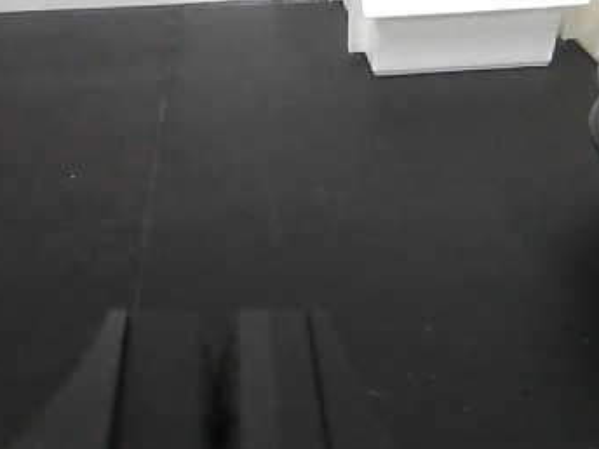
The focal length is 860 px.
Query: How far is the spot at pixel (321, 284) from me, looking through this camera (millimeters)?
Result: 422 millimetres.
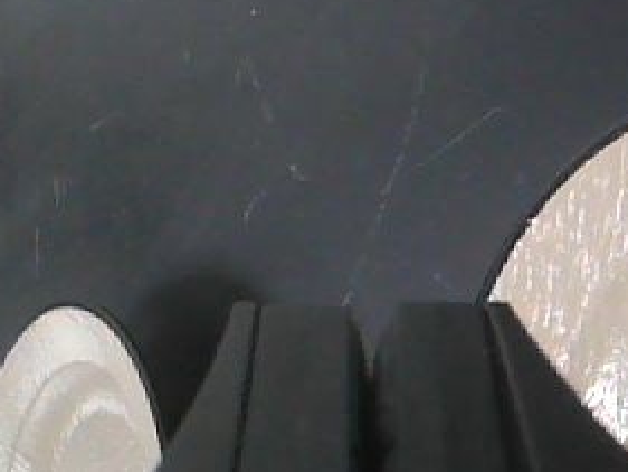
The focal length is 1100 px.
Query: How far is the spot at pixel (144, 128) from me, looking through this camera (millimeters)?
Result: 610 millimetres.
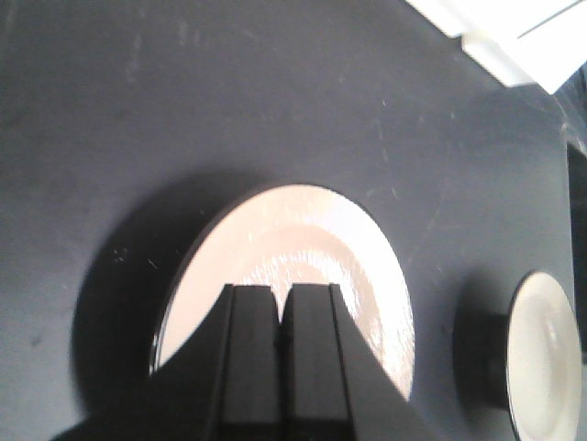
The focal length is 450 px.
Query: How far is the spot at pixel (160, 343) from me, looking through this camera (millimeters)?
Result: 234 millimetres.
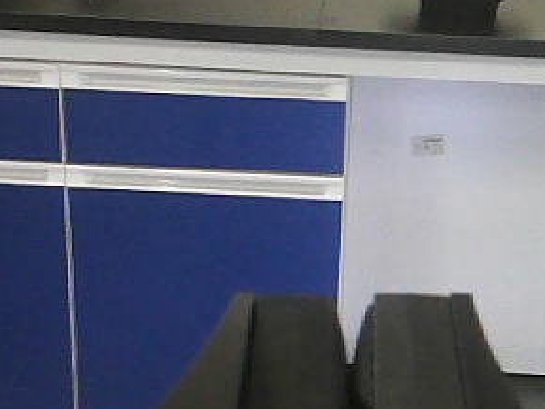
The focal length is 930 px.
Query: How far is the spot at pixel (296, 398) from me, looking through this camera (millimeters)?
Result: 95 millimetres.
